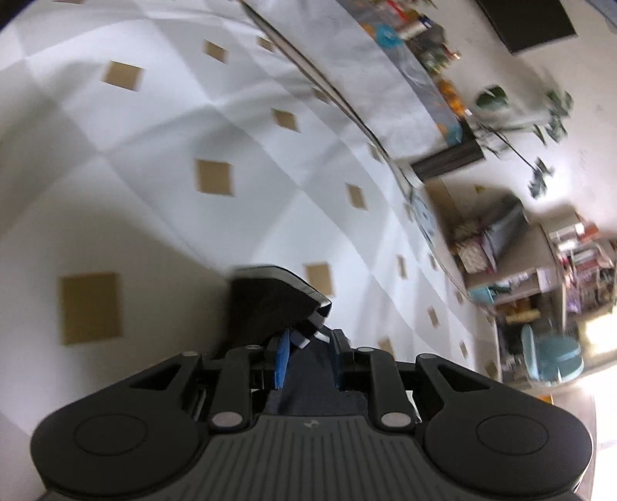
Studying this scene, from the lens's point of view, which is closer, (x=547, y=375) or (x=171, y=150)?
(x=171, y=150)

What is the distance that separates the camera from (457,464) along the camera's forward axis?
0.044 m

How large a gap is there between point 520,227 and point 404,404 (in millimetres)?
2150

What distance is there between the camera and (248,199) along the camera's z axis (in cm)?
29.7

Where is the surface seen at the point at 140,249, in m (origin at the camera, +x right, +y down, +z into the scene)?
(-0.121, -0.016, 0.179)

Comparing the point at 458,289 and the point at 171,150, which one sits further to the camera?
the point at 458,289

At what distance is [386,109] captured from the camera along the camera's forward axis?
3.792ft

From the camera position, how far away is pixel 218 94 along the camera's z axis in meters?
0.314

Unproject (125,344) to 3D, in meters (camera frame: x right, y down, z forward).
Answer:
(-0.114, 0.044, 0.146)

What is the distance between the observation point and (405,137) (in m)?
1.236

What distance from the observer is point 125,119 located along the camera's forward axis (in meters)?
0.199

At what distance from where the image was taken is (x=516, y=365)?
6.055ft

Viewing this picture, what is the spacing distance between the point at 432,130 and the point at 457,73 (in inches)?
16.67

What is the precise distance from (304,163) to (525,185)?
1811mm

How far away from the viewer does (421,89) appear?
103.2 cm

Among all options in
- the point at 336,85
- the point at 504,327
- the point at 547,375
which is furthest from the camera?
the point at 504,327

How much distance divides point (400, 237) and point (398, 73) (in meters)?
0.943

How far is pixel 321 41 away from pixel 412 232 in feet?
3.241

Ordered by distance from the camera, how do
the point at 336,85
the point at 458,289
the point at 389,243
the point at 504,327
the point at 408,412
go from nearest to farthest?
the point at 408,412, the point at 389,243, the point at 458,289, the point at 336,85, the point at 504,327

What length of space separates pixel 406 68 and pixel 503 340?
221.2cm

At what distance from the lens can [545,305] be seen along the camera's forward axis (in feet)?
6.414

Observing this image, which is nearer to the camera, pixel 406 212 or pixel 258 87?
pixel 258 87

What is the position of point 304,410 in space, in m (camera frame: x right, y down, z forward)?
(-0.007, 0.117, 0.225)
